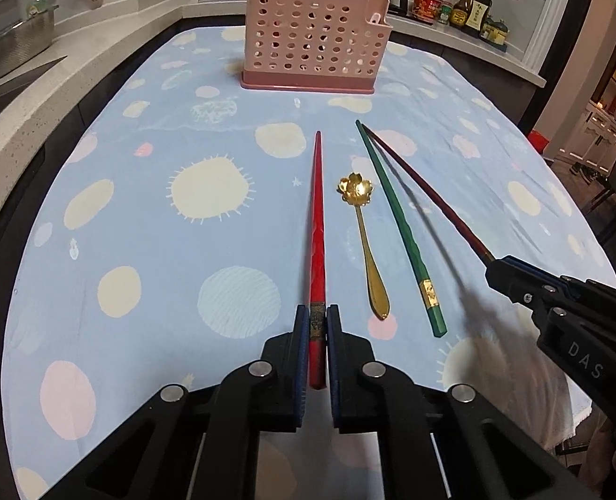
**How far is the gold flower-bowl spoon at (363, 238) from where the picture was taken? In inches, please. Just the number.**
8.0

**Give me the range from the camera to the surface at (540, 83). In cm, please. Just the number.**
71.6

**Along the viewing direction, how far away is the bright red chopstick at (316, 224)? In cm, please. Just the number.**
18.2

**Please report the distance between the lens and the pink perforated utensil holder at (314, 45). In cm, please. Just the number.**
27.9

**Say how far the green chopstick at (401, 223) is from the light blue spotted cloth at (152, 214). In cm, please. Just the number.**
18.8

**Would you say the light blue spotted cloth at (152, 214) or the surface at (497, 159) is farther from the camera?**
surface at (497, 159)

